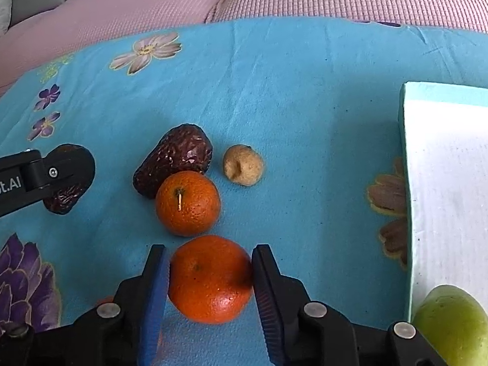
Which side of the small tan fruit at (243, 164), right or left in the camera view, faces away from the green fruit at (450, 319)?
left
To guard the orange at (210, 289) against a sideways collision with the green fruit at (450, 319), on which side of the orange at (210, 289) should a bumper go, left or right?
right
A laser rangefinder at the camera fires one pulse that strikes both the orange at (210, 289) and the small tan fruit at (243, 164). Does the reflection off the orange at (210, 289) come back earlier?
yes
If this scene were split into depth-ordered layers for compositing, would the layer for the orange at (210, 289) sit below the layer for the small tan fruit at (243, 164)?
no
